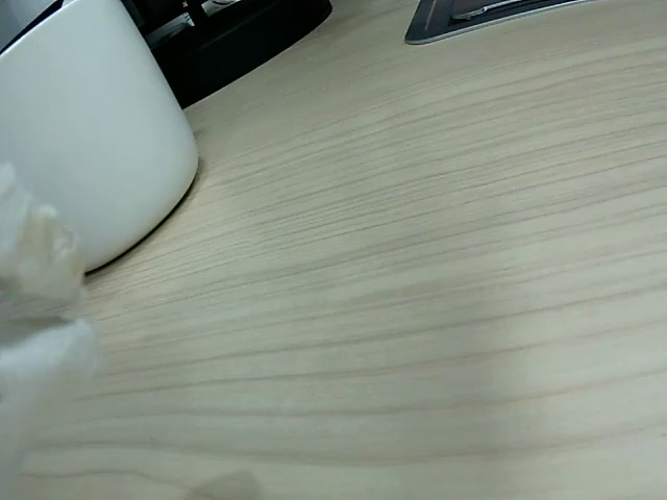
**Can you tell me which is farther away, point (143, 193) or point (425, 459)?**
point (143, 193)

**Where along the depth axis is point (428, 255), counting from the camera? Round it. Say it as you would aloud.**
five inches

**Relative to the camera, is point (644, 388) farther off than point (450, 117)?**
no

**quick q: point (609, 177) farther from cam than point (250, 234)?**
no

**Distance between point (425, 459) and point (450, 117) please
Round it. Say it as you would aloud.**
four inches

